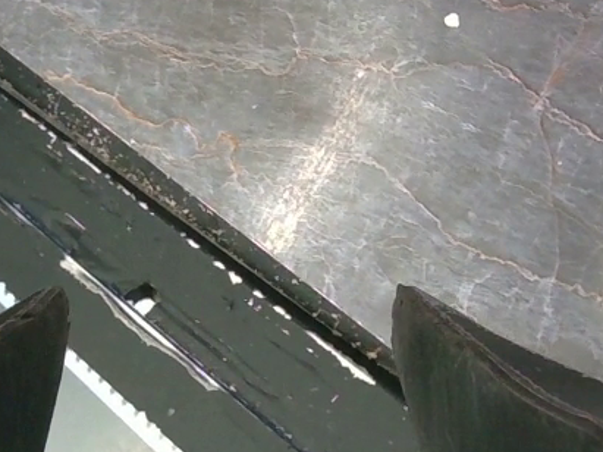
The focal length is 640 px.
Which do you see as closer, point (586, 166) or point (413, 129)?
point (586, 166)

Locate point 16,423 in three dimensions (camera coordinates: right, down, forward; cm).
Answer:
(-5.2, 3.6, 11.0)

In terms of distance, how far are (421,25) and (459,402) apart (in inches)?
9.57

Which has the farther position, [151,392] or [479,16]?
[151,392]

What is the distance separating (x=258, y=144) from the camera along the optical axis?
1.148 ft

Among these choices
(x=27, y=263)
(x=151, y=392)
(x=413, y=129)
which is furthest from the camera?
(x=27, y=263)

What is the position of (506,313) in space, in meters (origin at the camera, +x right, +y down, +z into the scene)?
(0.095, 0.041, 0.309)

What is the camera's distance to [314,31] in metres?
0.333

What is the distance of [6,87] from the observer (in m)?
0.421

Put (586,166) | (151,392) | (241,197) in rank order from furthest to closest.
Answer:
1. (151,392)
2. (241,197)
3. (586,166)

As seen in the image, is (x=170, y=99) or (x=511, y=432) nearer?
(x=511, y=432)

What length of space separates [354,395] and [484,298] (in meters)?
0.085

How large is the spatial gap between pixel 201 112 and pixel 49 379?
0.253 m

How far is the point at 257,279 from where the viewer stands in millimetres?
358

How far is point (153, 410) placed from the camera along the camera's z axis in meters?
0.384

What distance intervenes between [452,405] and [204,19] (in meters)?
0.297

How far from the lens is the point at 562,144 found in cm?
29.5

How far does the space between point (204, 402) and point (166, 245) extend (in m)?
0.096

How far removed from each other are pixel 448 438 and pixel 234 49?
11.03 inches

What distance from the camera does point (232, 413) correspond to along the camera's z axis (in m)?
0.364

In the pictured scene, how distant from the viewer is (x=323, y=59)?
0.333m

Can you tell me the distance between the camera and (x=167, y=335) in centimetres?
37.8

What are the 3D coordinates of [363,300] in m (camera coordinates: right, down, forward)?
(0.031, 0.038, 0.334)
